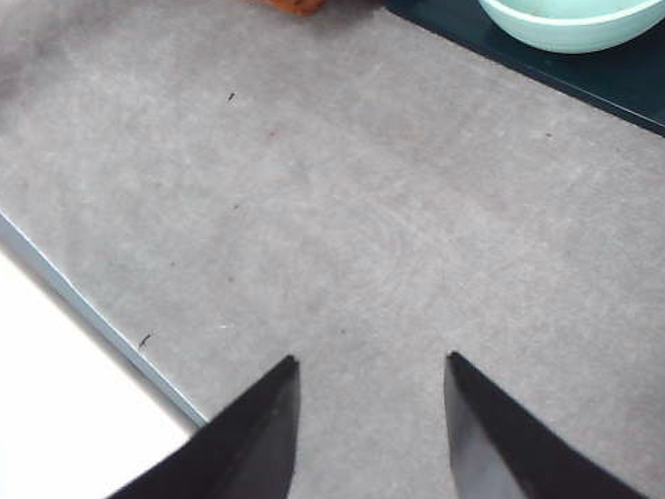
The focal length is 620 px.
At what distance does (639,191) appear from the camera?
29.4 centimetres

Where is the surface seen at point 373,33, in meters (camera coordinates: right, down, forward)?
(0.025, -0.132, 0.376)

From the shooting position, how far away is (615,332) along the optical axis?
279mm

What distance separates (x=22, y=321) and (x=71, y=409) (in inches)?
2.79

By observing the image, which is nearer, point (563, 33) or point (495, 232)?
point (563, 33)

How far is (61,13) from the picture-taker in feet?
1.568

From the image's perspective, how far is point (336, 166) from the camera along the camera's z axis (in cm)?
35.5

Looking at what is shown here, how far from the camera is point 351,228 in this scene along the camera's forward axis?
33.9 cm

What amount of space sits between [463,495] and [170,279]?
28.8 cm

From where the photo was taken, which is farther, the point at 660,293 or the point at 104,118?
the point at 104,118

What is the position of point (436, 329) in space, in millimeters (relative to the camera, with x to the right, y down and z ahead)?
(51, 40, 307)

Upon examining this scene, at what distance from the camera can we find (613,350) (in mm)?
277

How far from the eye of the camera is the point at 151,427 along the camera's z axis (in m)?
0.344

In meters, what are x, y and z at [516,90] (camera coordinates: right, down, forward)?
(0.100, -0.087, 0.333)

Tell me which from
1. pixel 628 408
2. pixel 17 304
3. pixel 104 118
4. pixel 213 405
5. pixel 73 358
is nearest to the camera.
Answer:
pixel 628 408

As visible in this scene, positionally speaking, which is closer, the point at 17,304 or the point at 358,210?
the point at 358,210

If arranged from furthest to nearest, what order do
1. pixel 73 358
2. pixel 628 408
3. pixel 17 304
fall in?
pixel 17 304 > pixel 73 358 > pixel 628 408

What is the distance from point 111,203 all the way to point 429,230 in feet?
0.678

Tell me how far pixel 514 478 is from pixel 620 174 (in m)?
0.260

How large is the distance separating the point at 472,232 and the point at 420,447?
0.108 meters

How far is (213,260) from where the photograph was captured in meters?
0.364

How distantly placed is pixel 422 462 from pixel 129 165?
25.8cm

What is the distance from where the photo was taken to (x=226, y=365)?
1.116 feet
